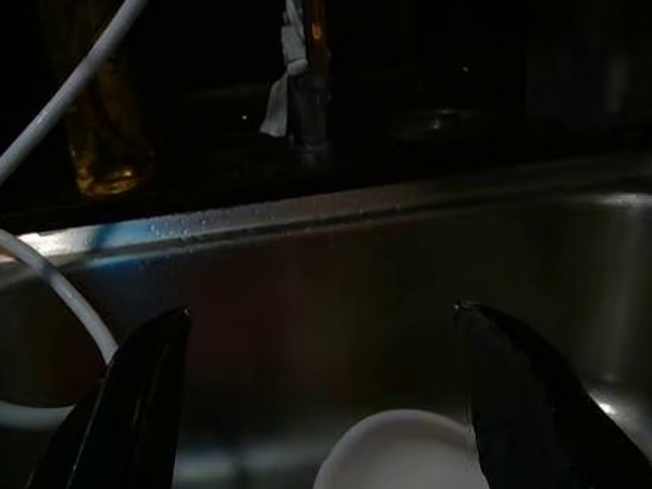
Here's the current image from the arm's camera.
foreground pick, the spot at (561, 437) vs the amber bottle at pixel (109, 144) = The spot at (561, 437).
depth at the spot at (81, 51) = 39.2 centimeters.
the spot at (81, 51) / the amber bottle at pixel (109, 144) distance = 6.6 centimeters.
viewer distance to the spot at (247, 278) = 42.6 centimeters.
camera depth of the spot at (274, 374) = 45.0 centimeters.
depth at the spot at (240, 219) = 42.9 centimeters.
